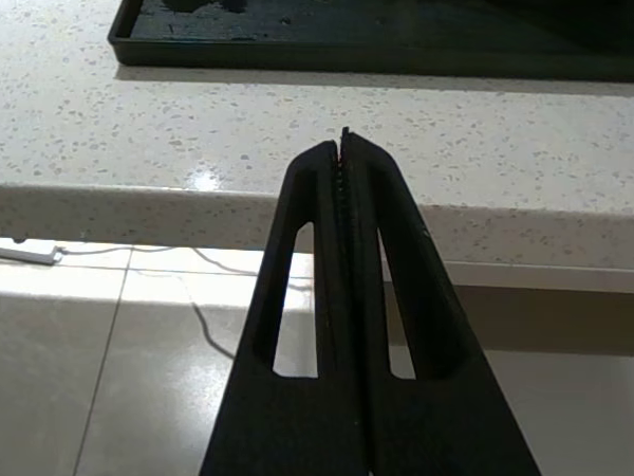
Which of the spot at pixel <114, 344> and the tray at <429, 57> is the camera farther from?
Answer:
spot at pixel <114, 344>
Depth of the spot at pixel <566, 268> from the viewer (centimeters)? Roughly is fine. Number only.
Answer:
32
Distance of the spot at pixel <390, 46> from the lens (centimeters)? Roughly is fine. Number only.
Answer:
35
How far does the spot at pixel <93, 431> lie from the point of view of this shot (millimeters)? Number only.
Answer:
1052
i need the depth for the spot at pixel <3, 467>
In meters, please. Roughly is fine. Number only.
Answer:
1.01
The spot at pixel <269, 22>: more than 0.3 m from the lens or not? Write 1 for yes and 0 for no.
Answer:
1
